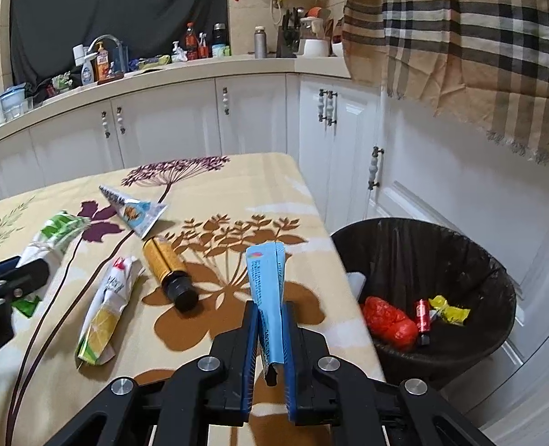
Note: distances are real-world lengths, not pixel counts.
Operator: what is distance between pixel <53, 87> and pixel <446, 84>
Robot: 192.5 centimeters.
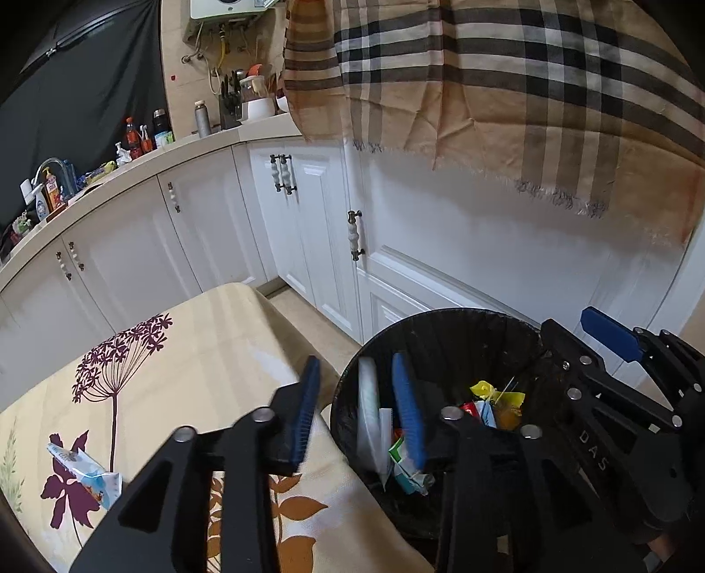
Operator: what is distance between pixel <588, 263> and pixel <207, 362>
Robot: 42.3 centimeters.
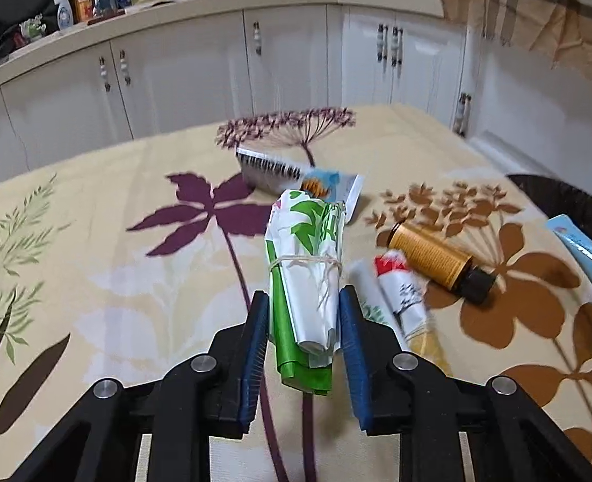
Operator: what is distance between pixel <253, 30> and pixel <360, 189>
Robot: 94.8 centimeters.
